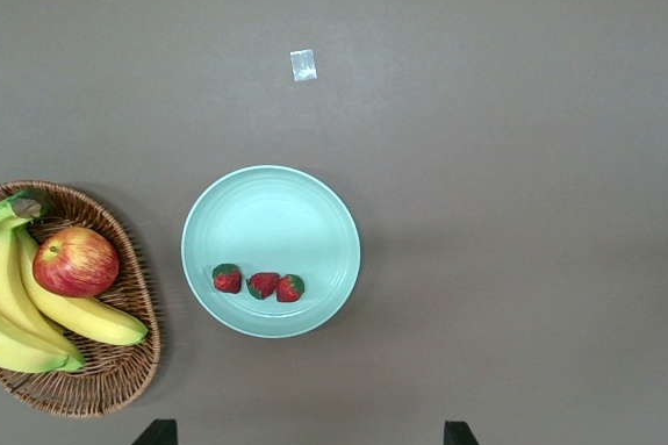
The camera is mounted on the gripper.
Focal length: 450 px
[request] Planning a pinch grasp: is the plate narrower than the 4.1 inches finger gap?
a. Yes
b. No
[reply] b. No
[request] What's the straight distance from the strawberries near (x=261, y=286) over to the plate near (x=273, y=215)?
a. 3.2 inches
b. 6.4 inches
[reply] a. 3.2 inches
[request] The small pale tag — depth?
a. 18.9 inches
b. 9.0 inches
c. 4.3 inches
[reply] a. 18.9 inches
